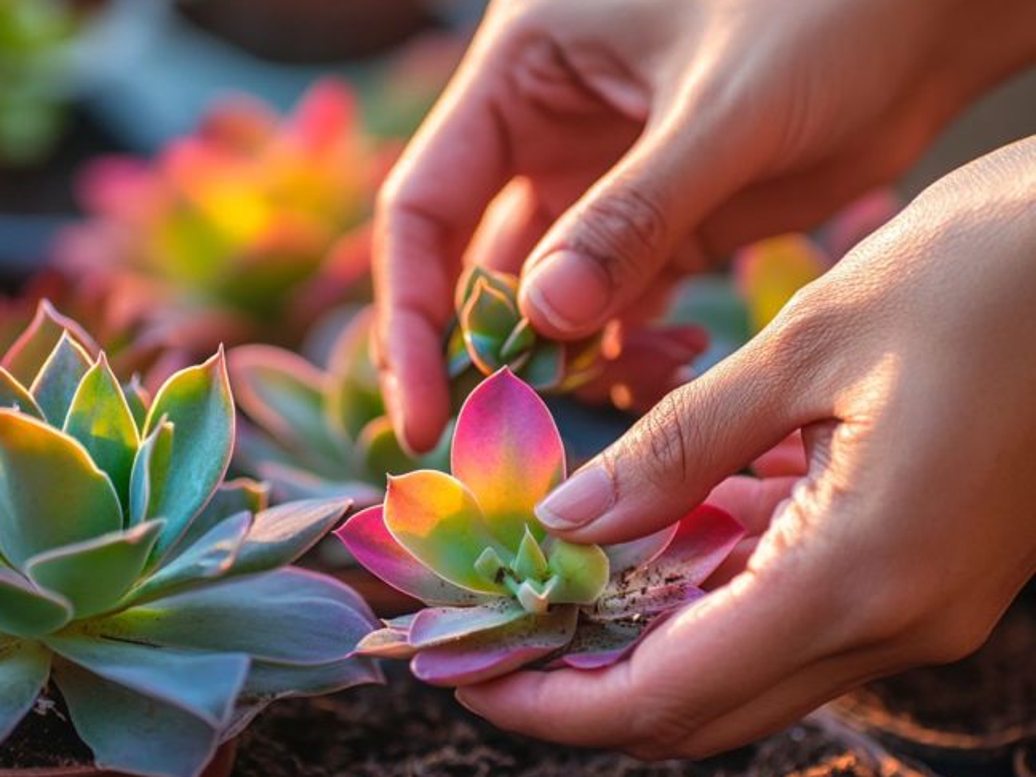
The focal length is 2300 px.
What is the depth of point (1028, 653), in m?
0.653
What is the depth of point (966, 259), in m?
0.465
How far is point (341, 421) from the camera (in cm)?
61.2
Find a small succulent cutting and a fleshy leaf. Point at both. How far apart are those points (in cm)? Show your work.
Small succulent cutting: pixel (517, 558), depth ≈ 48.2 cm
Fleshy leaf: pixel (255, 619), depth ≈ 48.1 cm
Gap across the image ≈ 5.6 cm
Depth gap = 48.2 - 48.1 = 0.1 cm
Total distance = √(gap across the image² + depth gap²) = √(5.6² + 0.1²) = 5.6 cm
